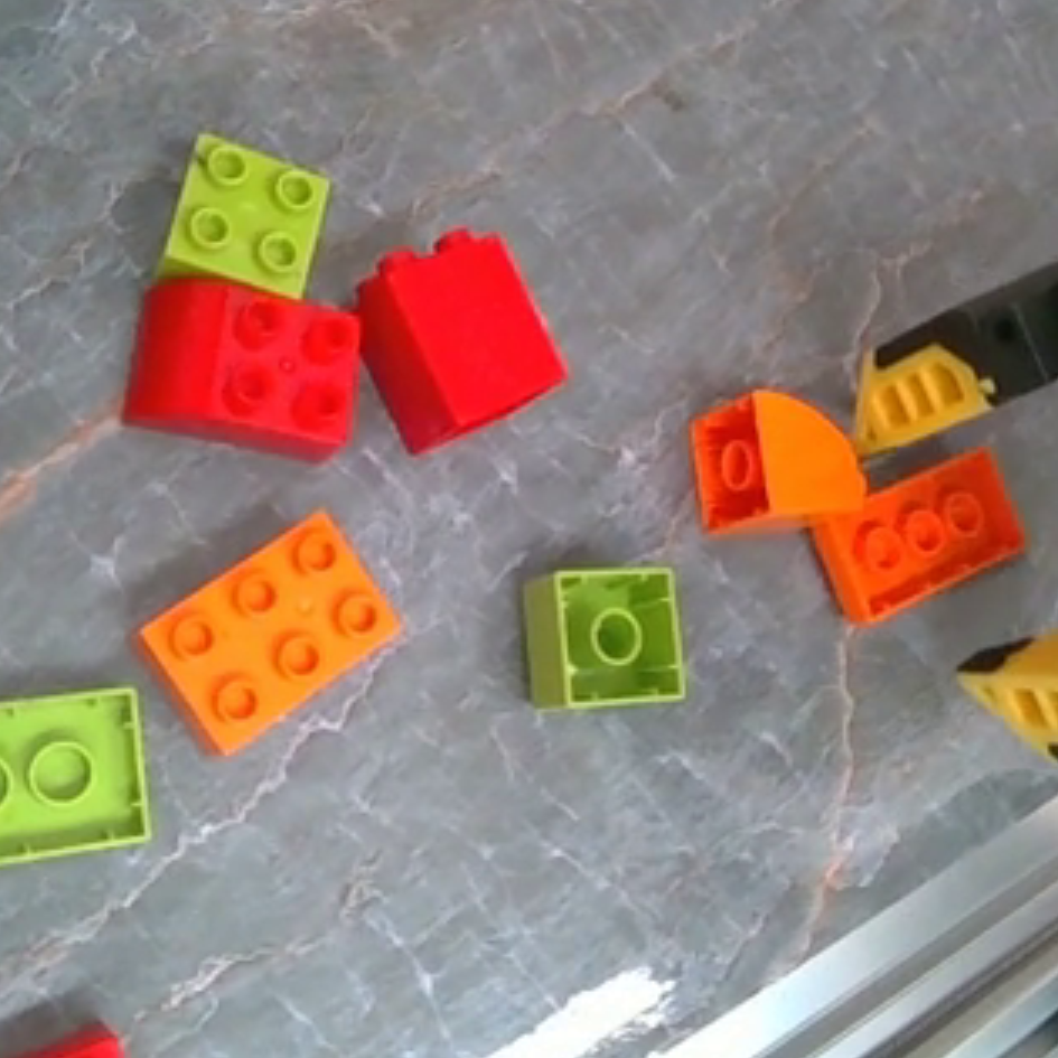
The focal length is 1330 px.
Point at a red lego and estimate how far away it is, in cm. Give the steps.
Location: (458, 340)
Endpoints: (412, 252), (492, 422)
Size in the image = sqrt((492 - 412)**2 + (422 - 252)**2) = 188 px
Real size ~ 4.3 cm
Depth = focal length * real size / size in the image = 1330 * 4.3 / 188 = 30.4 cm
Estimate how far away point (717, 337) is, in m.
0.368
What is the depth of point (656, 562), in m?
0.346
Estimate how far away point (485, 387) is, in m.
0.300
